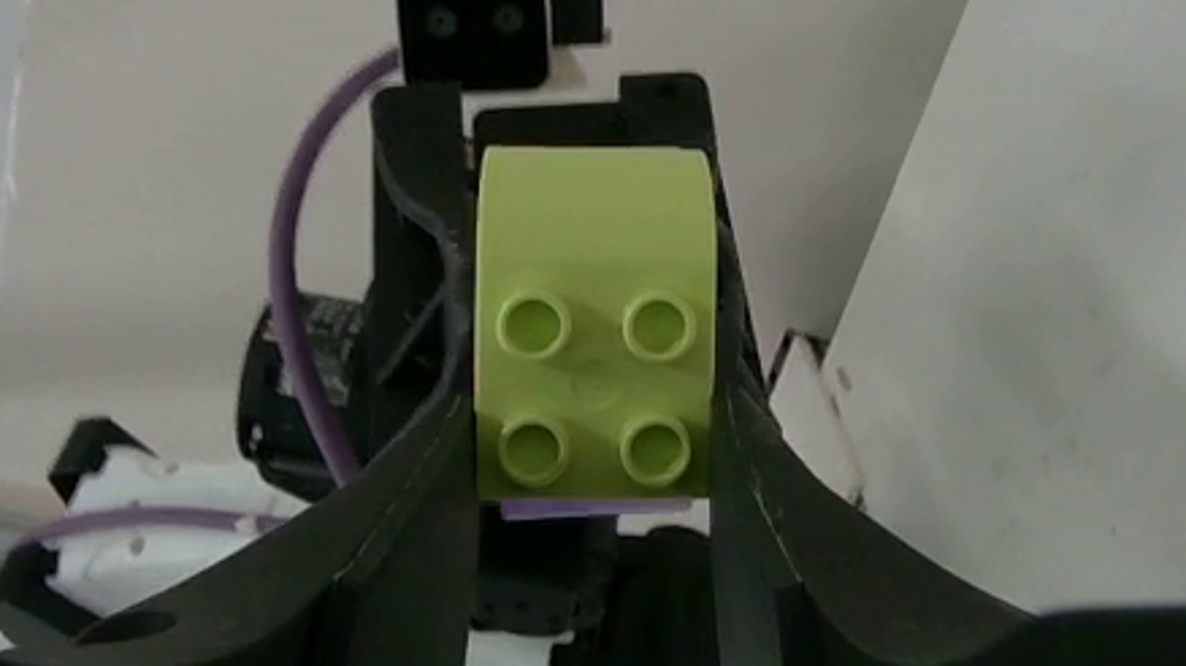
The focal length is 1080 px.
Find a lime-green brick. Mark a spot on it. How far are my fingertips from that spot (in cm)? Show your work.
Where the fingertips would meet: pixel (598, 411), depth ~ 14.9 cm
Lime-green brick: pixel (591, 236), depth ~ 13.5 cm
Forward = object depth - fingertip depth = 13.5 - 14.9 = -1.4 cm
Right of the fingertips ~ 0.0 cm
Down from the fingertips ~ -2.4 cm
Distance = sqrt(forward**2 + right**2 + down**2) = sqrt((-1.4)**2 + 0.0**2 + (-2.4)**2) = 2.8 cm
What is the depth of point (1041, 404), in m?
0.438
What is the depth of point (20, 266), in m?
0.729
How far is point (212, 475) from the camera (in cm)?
44.5
